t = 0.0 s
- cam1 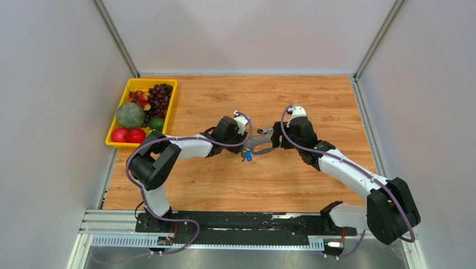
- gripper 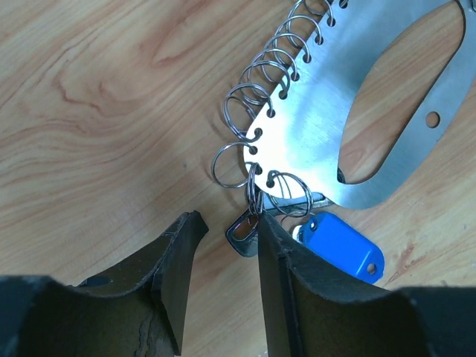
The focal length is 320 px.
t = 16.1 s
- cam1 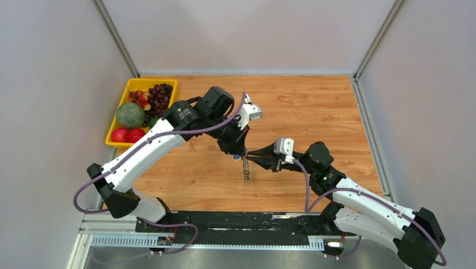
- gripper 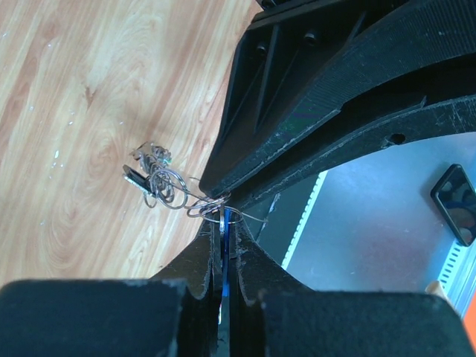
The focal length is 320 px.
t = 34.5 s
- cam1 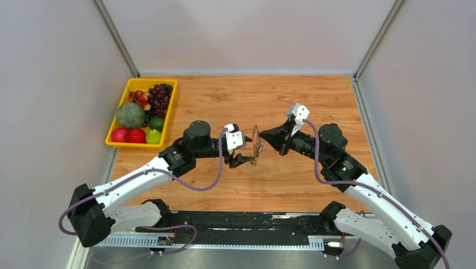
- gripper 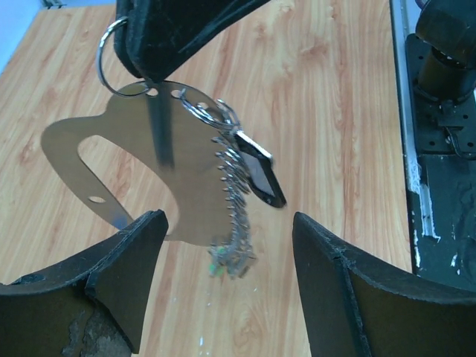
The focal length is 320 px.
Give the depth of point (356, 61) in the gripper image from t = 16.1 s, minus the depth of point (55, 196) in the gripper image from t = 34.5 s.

-353 mm

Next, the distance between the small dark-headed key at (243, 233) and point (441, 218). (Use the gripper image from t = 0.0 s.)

Approximately 104 mm

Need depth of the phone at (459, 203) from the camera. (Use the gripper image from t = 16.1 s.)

Approximately 596 mm

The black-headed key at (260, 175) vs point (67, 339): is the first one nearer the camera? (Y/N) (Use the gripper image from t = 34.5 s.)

N

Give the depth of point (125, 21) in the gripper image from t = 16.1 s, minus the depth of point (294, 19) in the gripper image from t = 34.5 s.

-184 mm

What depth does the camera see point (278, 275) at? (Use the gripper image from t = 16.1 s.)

Approximately 80 mm

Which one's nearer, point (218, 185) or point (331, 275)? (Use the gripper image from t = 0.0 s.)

Point (331, 275)

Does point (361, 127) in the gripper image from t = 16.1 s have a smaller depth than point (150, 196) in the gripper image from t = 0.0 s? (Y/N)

Y

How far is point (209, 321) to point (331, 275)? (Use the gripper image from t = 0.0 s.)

Approximately 98 mm

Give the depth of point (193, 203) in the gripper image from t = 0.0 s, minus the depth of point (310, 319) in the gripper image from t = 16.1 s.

121 mm

